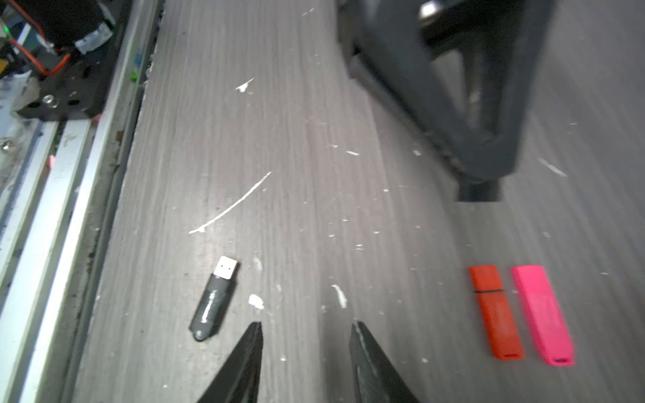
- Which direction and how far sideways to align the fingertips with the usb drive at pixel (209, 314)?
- Left: 69 millimetres.
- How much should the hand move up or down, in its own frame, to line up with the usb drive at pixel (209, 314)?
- Down: 43 millimetres.
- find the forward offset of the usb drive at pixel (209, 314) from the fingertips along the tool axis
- 42 millimetres.
